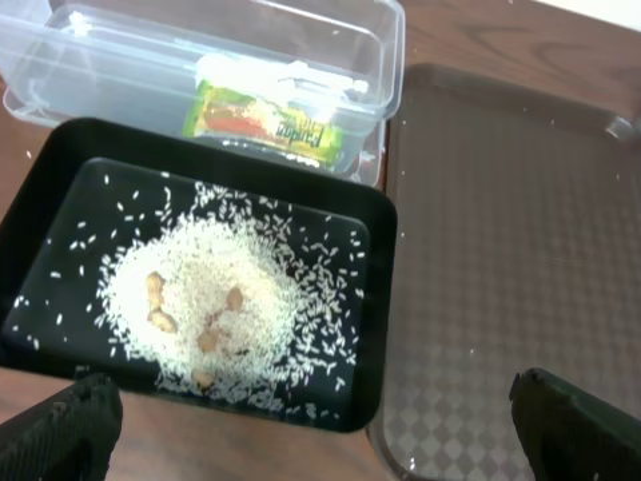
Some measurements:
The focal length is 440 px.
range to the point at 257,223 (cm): 36.2
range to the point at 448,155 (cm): 43.5
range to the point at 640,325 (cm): 39.6
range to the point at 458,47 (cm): 51.2
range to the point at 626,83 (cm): 54.7
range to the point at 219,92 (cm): 33.9
